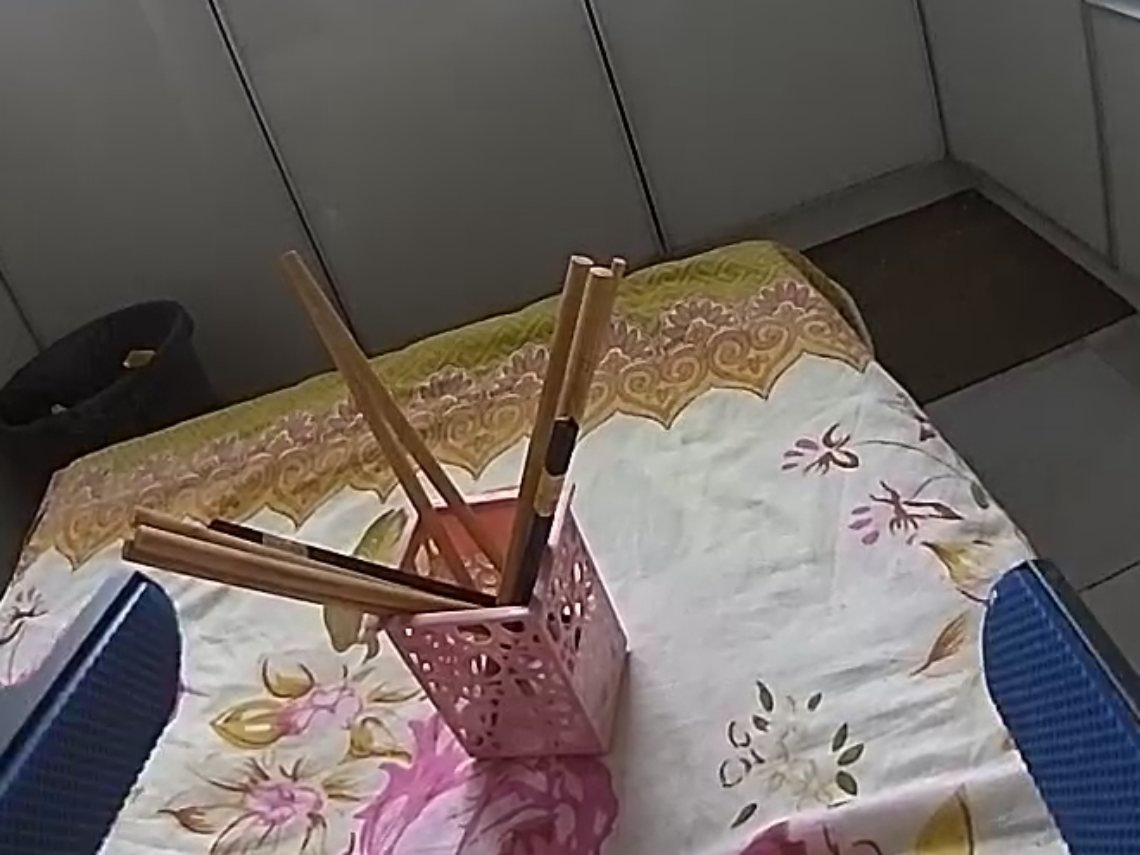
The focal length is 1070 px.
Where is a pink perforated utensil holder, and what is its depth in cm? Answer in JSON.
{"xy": [522, 681], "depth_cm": 41.8}
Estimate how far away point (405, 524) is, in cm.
62.6
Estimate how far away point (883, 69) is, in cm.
129.0
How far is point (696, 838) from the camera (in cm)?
38.2
